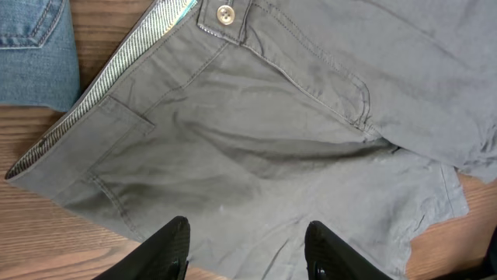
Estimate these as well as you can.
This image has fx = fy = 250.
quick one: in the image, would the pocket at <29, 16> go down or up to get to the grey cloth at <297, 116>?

down

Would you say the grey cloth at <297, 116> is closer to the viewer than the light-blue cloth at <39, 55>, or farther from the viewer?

farther

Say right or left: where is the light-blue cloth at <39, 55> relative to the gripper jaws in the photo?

left

